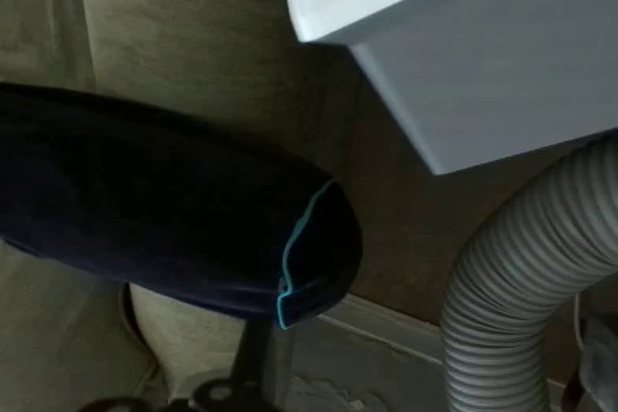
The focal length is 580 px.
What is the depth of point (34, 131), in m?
0.520
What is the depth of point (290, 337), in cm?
84.2
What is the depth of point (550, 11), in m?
0.290
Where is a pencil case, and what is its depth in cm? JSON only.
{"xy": [140, 204], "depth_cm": 48.1}
